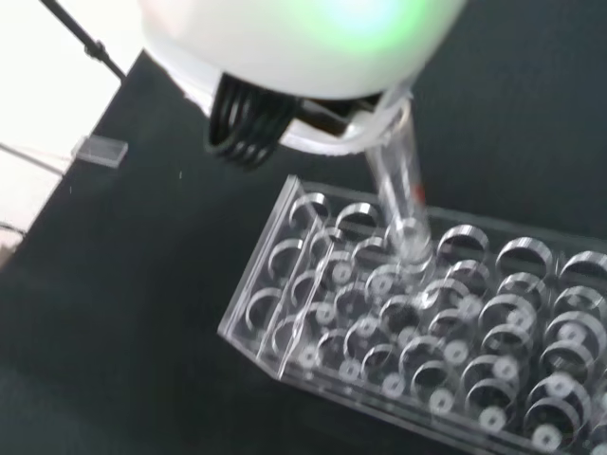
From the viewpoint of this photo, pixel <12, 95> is 172.8 centimetres away.
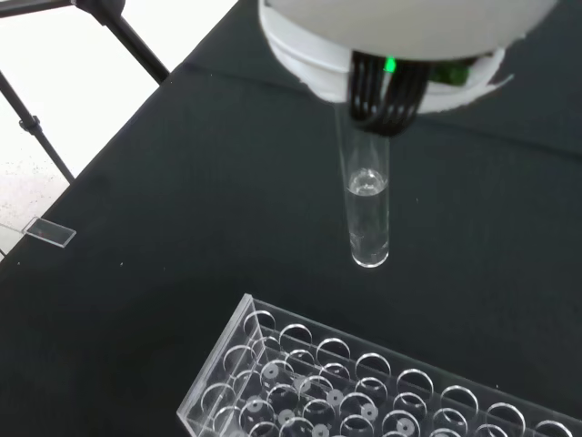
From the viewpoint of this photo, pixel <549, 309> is 39.6 centimetres away.
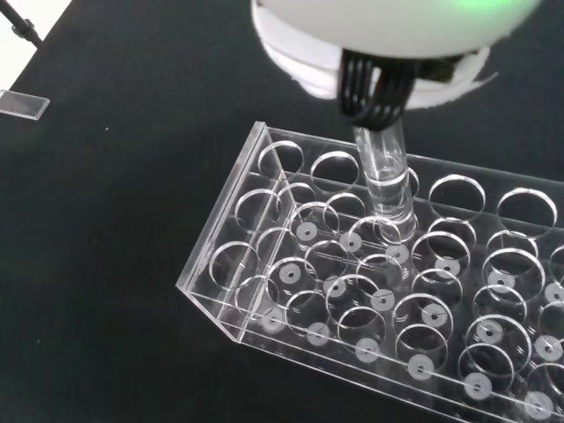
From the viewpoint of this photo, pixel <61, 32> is 41.4 centimetres away.
